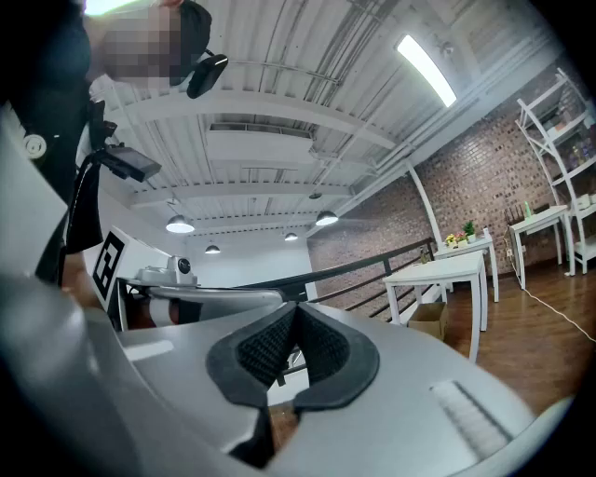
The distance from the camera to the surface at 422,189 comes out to 1.94 metres.
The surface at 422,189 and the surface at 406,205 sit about 0.48 metres from each other.
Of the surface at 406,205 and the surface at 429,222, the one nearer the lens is the surface at 429,222.
